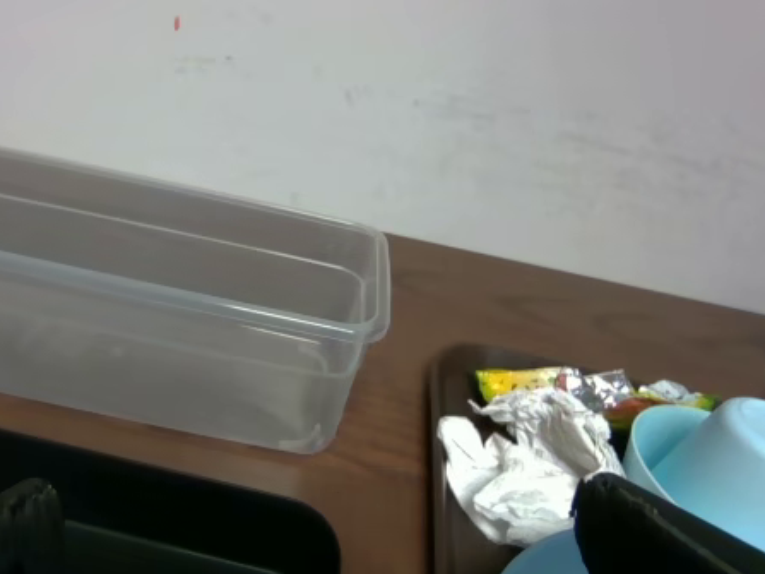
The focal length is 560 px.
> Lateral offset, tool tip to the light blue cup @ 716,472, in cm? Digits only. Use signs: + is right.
+20.1
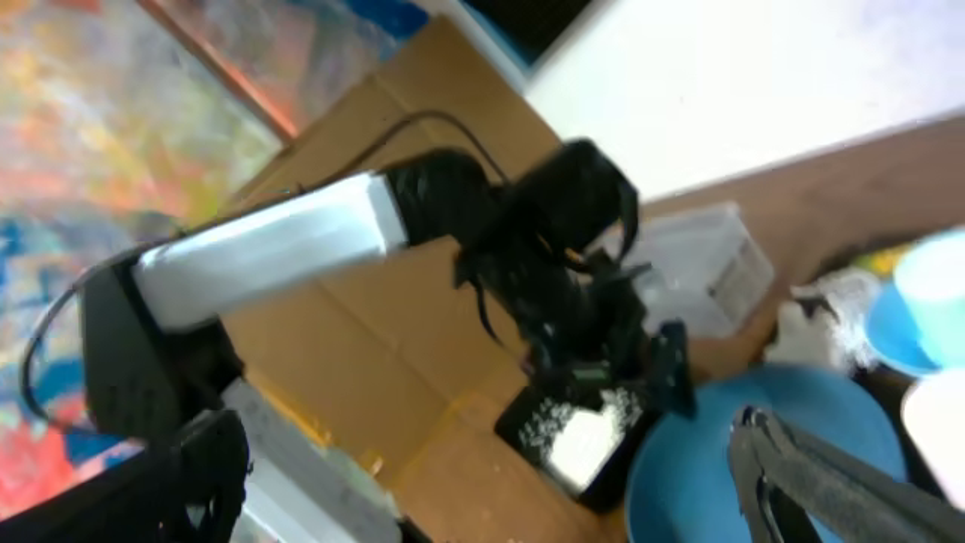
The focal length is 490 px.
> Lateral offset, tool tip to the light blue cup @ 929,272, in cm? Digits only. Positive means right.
+28.2
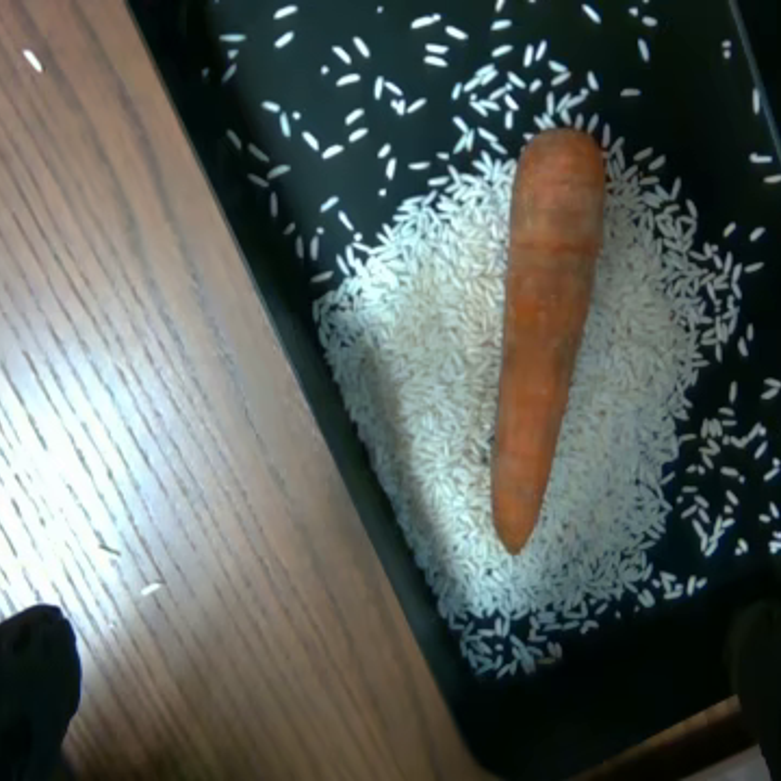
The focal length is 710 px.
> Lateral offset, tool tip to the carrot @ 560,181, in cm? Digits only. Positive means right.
+4.6
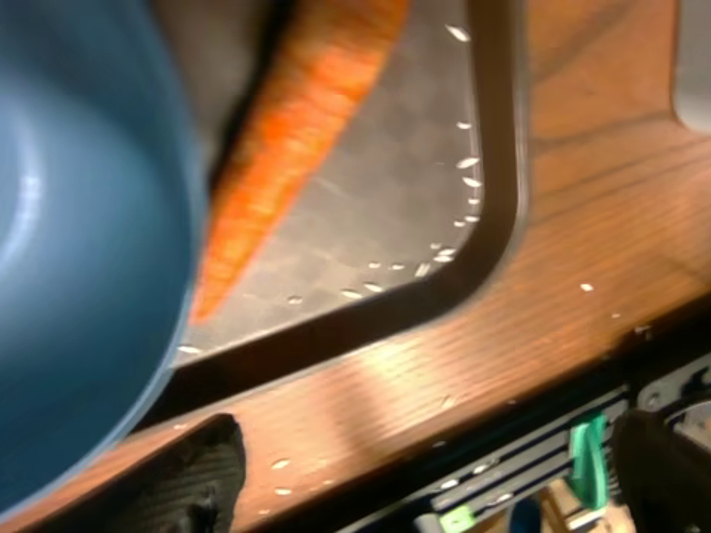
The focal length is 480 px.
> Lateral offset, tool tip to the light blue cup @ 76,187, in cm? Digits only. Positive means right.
-9.7
